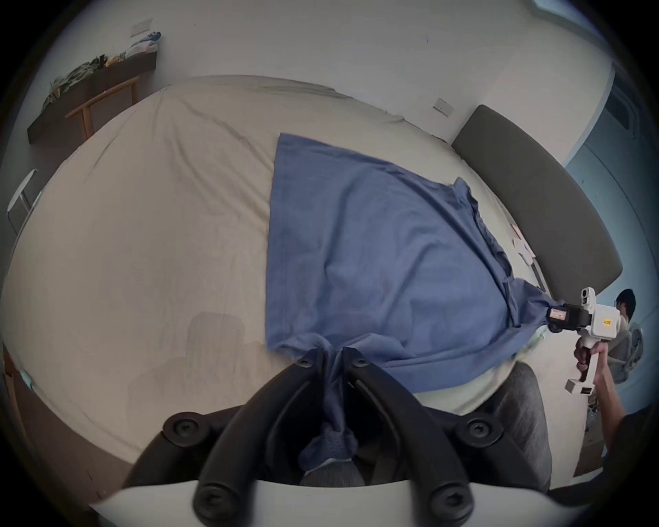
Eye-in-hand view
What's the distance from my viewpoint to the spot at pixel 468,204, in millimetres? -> 462 mm.
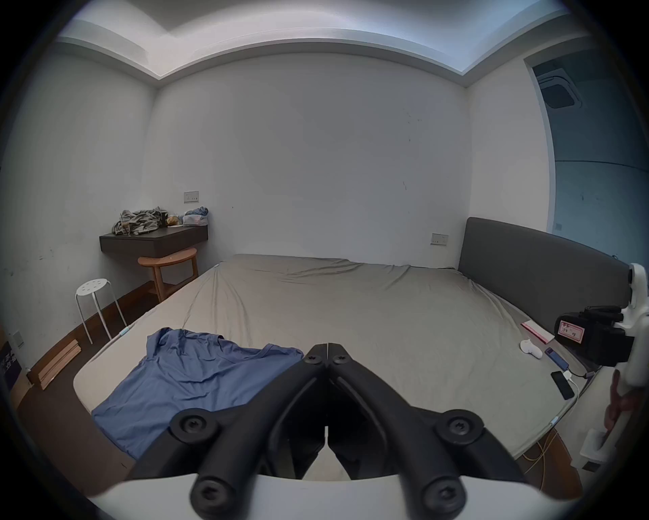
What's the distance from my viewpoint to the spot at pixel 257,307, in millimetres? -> 778 mm.
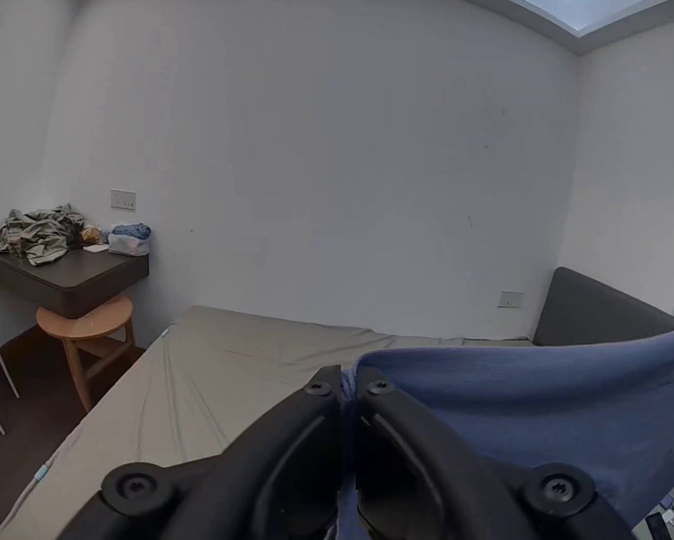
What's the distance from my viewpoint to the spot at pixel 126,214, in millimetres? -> 1295 mm.
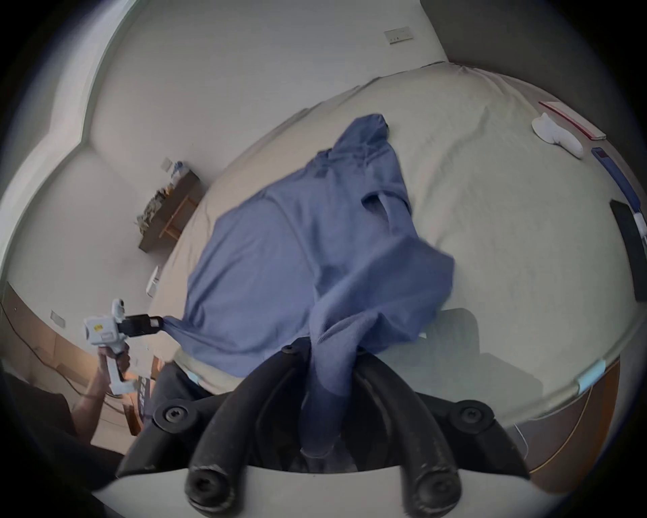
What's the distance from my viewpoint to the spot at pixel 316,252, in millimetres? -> 261 mm.
